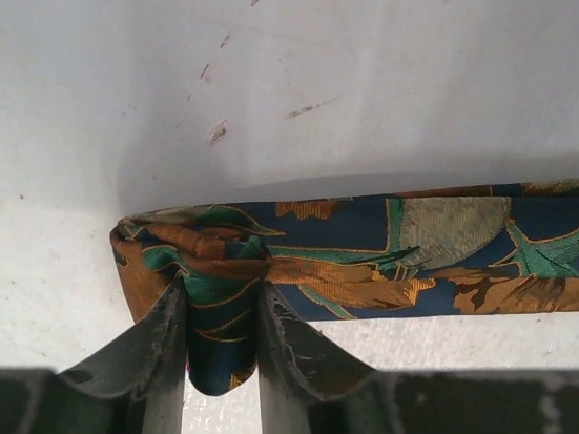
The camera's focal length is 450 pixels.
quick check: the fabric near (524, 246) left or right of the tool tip That's right.
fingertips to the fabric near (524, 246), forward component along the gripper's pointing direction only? 0.018 m from the fingertips.
